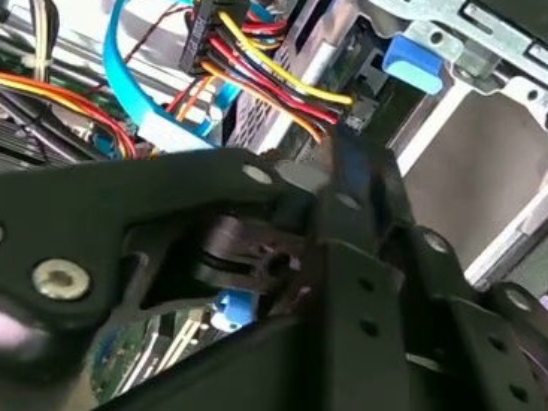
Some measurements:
From where the camera stands, is the spot at <391, 51> or the spot at <214, 277> closer? Answer in a sentence.
That's the spot at <214, 277>.
Which of the spot at <244, 41> or the spot at <41, 112> is the shorter distance from the camera? Answer in a sentence.
The nearer one is the spot at <244, 41>.
What depth would a depth sensor at the camera report for the spot at <296, 50>? Tell me briefly.
About 0.20 meters.
distance camera the spot at <324, 293>
Tell me briefly.
Roughly 0.09 meters.
Work out how far the spot at <405, 230> is from the camera's viewpoint. Tell me briefly.
0.13 meters or so.
Estimate how far the spot at <296, 50> lies from the spot at <405, 230> in the physical scene. Tell me briefly.
Somewhere around 0.10 meters.
